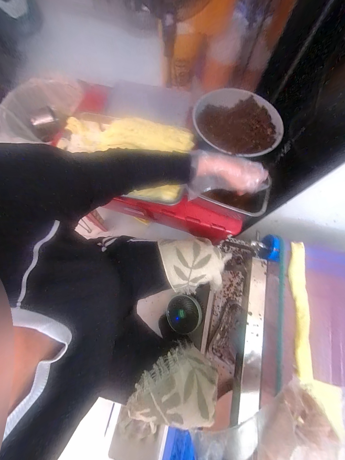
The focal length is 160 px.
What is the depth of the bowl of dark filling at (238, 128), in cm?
52.0
